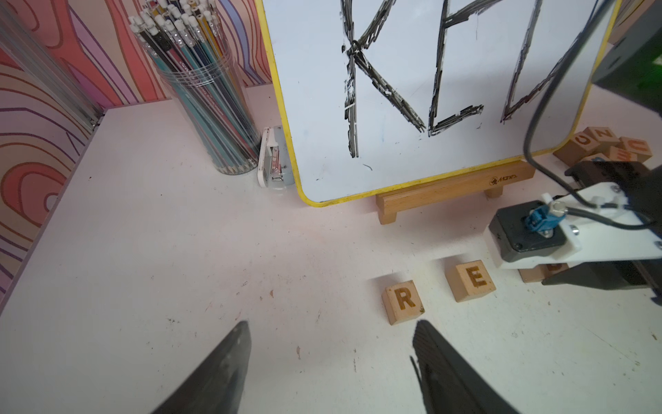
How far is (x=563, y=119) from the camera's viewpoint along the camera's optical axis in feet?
0.89

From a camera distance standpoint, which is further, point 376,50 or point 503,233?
point 376,50

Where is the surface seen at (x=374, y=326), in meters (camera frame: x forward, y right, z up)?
(0.235, 0.043, -0.117)

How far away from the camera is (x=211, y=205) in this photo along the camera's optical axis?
0.32m

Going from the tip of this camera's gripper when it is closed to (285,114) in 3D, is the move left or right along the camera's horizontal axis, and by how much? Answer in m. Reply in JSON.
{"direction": "left", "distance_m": 0.042}

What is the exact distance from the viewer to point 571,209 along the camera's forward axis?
148 mm

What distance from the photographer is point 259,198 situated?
0.33 metres

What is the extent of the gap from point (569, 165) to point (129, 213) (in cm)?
63.0

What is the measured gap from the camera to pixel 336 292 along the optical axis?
25.5 centimetres

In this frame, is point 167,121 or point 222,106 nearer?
point 222,106

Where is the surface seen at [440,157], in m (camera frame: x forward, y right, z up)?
(0.259, 0.122, 0.048)

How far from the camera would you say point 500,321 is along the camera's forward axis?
23.4cm

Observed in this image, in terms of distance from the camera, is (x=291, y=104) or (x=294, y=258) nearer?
(x=291, y=104)

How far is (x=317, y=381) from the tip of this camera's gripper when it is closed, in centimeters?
15.7

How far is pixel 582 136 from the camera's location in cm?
33.2

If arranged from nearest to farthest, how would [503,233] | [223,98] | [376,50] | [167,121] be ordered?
[503,233] → [376,50] → [223,98] → [167,121]

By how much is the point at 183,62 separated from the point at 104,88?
0.39 metres

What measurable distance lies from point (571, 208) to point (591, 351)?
17.2cm

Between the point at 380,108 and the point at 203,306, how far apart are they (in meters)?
0.27

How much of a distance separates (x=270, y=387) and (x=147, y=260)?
0.20m

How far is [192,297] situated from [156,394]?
8.1 centimetres

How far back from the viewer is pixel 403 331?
233 millimetres

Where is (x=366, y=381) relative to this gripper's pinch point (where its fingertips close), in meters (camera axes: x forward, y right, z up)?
(0.117, 0.032, -0.102)

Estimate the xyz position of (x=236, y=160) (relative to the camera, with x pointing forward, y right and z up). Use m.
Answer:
(0.329, -0.136, 0.057)

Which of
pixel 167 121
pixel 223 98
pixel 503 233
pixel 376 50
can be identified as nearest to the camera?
pixel 503 233

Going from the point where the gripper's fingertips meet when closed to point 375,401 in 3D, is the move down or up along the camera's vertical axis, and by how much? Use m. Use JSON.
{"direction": "down", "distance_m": 0.113}

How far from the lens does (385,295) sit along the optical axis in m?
0.23
